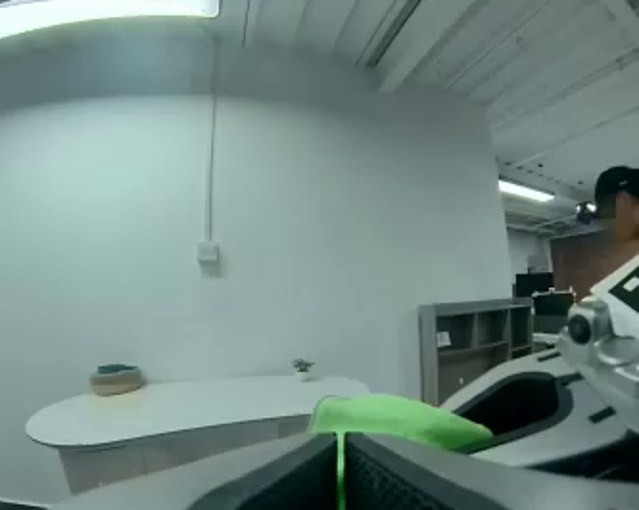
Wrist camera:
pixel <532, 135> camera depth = 2.343 m
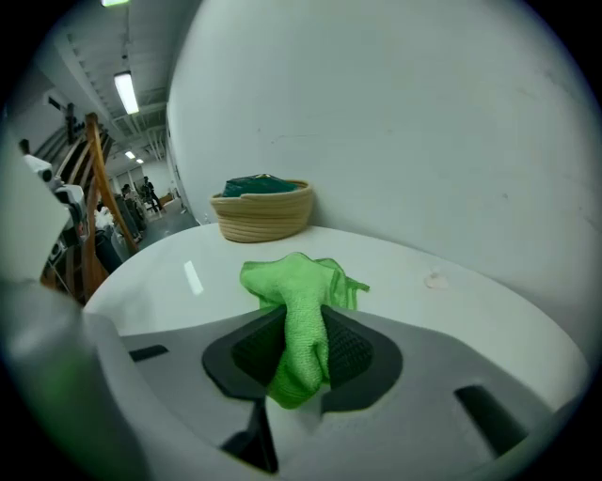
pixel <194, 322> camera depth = 0.130 m
